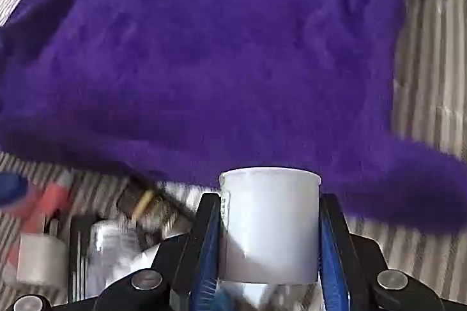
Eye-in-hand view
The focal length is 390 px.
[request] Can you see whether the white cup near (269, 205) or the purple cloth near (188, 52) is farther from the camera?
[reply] I think the purple cloth.
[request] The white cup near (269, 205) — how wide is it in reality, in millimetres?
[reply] My estimate is 26 mm.
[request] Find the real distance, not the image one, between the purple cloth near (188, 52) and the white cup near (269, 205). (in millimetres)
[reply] My estimate is 183 mm.
